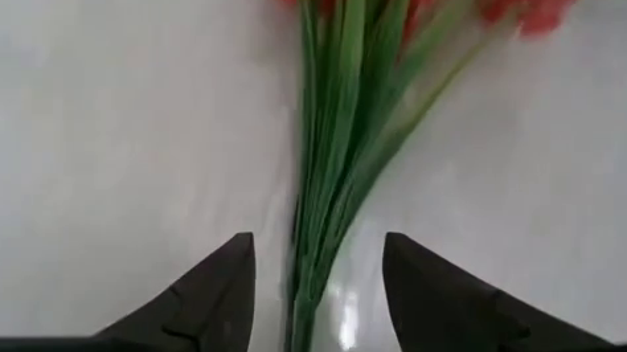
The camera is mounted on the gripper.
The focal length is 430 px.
[INFO] camera-to-spot at column 312, row 16 distance (m): 0.17
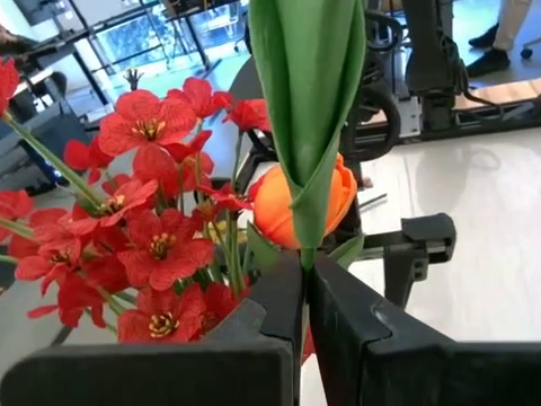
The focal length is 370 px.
[INFO] camera-to-spot at column 44, row 184 distance (m): 3.24
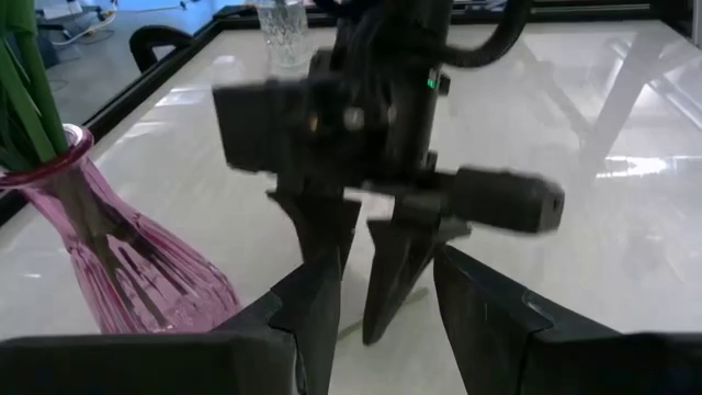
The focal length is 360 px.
[INFO] camera-to-spot at column 352, row 271 distance (m): 0.25
